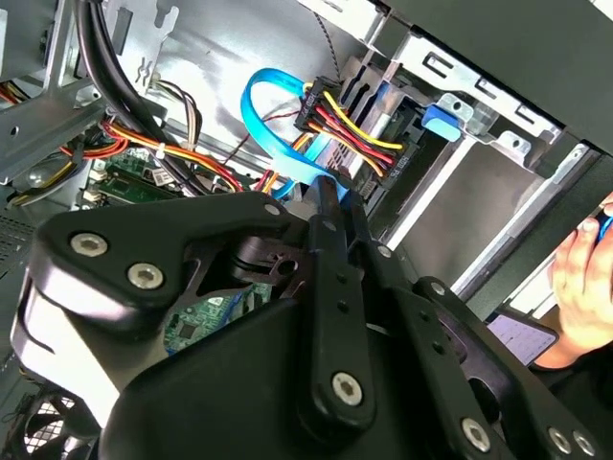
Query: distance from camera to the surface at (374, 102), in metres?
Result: About 0.20 m.
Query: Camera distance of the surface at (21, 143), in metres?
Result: I'd say 0.18 m.
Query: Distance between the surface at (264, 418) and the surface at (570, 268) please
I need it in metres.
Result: ~0.43 m
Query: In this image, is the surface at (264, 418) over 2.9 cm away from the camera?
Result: Yes.
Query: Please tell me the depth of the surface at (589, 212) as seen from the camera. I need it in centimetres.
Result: 17 cm or so.
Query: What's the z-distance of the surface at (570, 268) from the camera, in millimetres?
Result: It's 386 mm away.
